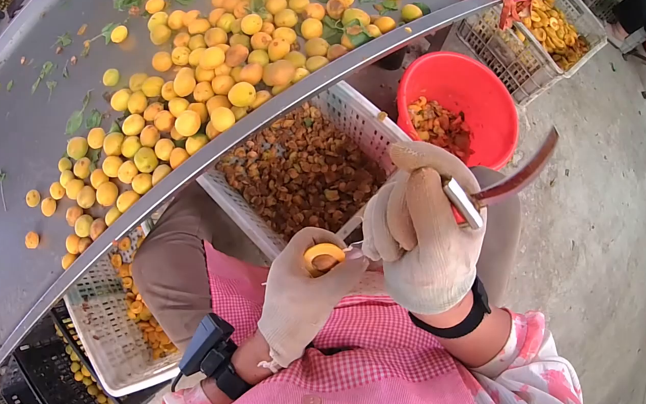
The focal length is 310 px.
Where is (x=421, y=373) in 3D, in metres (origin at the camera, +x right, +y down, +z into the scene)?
(0.096, 0.153, 0.249)

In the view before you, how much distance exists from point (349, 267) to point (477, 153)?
698mm

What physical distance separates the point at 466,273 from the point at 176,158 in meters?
0.427

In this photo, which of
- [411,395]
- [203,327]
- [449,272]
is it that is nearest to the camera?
[449,272]

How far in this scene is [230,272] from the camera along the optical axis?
558 mm

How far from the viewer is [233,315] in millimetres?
462

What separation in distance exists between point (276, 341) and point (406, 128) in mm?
509

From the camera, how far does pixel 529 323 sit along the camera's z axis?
25.8cm

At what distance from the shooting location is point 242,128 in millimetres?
425

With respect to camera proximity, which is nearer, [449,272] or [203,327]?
[449,272]

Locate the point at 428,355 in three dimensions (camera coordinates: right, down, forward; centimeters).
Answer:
(11.1, 14.9, 27.6)

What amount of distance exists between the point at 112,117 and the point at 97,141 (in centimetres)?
6.3

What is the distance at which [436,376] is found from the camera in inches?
9.45

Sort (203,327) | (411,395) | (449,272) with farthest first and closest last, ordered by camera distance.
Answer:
1. (203,327)
2. (411,395)
3. (449,272)

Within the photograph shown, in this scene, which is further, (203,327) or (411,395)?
(203,327)

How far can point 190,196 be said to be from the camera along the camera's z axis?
2.247 feet

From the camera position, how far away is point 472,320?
0.736ft

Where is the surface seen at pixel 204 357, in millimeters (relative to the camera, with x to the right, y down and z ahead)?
(-115, 152, 266)

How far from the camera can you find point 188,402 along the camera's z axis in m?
0.252

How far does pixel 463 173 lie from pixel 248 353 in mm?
237

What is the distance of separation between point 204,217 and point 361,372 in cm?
55.8

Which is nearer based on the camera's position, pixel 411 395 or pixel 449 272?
pixel 449 272

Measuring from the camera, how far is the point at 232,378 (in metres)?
0.252
